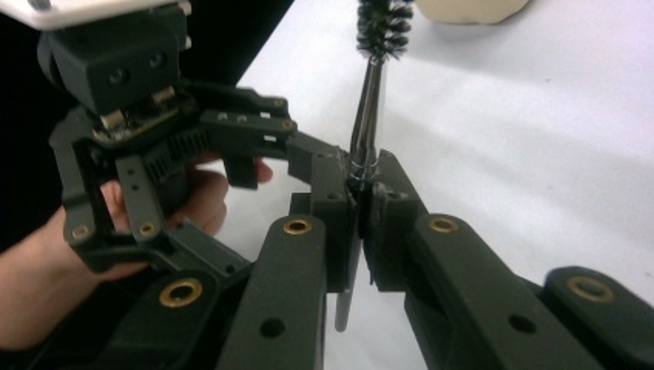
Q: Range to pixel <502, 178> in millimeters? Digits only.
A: 174
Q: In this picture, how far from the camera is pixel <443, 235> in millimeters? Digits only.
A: 72
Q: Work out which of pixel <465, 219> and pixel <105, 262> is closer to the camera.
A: pixel <105, 262>
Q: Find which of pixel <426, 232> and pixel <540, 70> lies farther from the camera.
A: pixel <540, 70>
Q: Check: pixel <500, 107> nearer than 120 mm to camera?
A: No.
